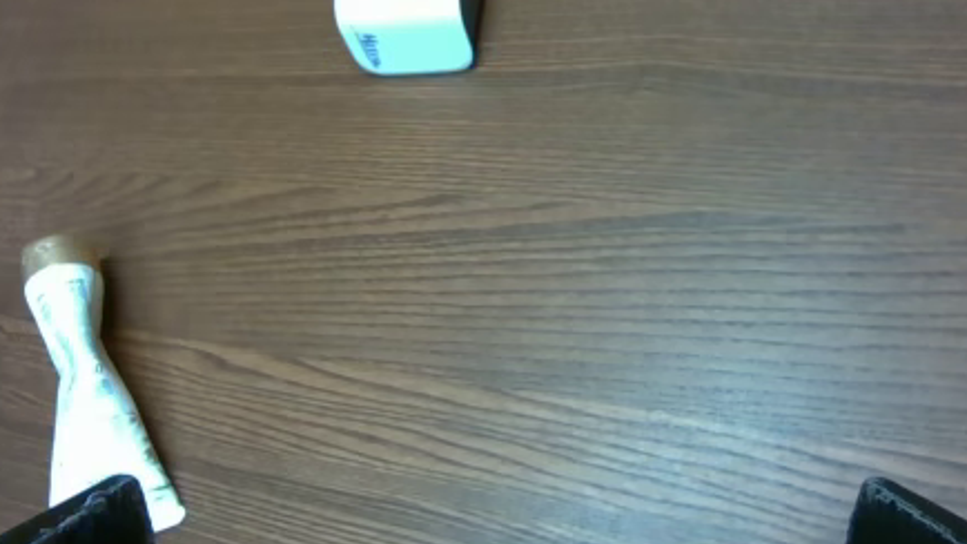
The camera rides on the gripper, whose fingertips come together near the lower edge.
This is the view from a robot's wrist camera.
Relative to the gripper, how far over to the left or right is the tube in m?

0.240 left

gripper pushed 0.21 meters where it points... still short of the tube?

yes

